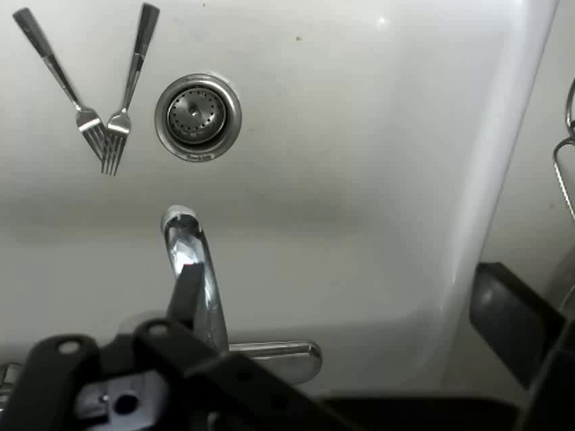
the spout near column 185, row 242 range from camera - 33.5 centimetres
the drain near column 198, row 116 range from camera - 63.8 centimetres
the spot at pixel column 222, row 268 range from camera - 64.6 centimetres
the spot at pixel column 348, row 276 range from camera - 64.8 centimetres
the spot at pixel column 8, row 12 range from camera - 51.6 centimetres
the spot at pixel column 346, row 134 range from camera - 69.9 centimetres
the spot at pixel column 516, row 148 distance from lens - 59.3 centimetres
the spot at pixel column 222, row 268 → the drain near column 198, row 116 length - 20.0 centimetres
